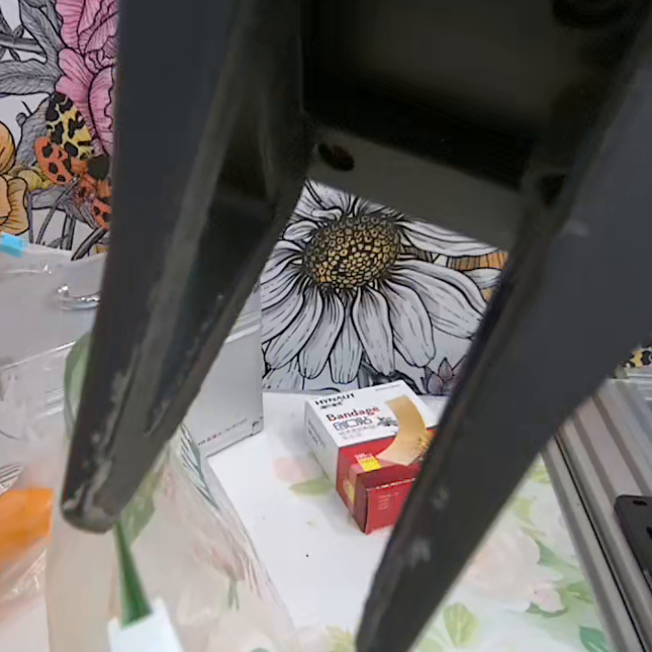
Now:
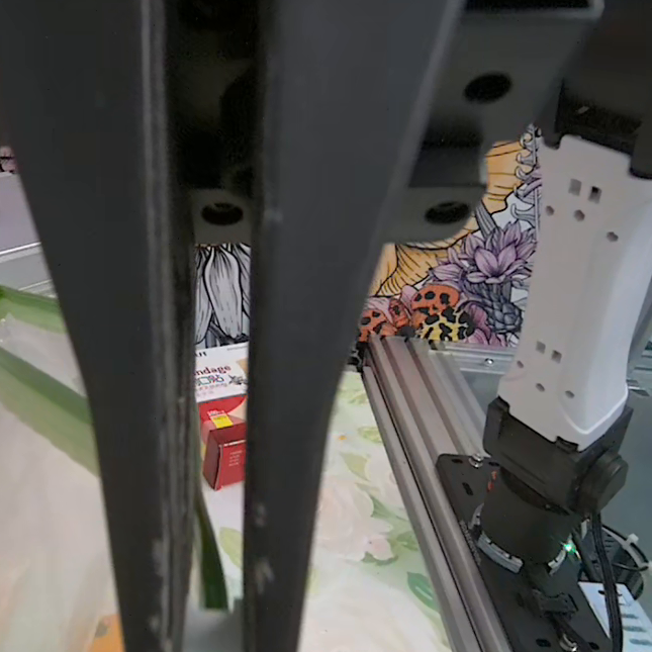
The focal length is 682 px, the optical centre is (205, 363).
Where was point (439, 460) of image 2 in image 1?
[618, 502]
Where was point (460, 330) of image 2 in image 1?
[644, 355]
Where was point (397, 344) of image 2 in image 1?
hidden
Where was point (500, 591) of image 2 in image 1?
out of view
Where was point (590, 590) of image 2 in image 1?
out of view
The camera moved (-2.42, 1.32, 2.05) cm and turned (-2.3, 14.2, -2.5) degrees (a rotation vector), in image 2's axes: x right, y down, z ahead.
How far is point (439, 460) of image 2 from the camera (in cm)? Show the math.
Same point in image 1: (618, 502)
Lens distortion: small, but non-square pixels can throw off triangulation
Depth: about 63.0 cm
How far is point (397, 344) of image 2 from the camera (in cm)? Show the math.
Same point in image 1: hidden, so can't triangulate
Depth: about 81.7 cm
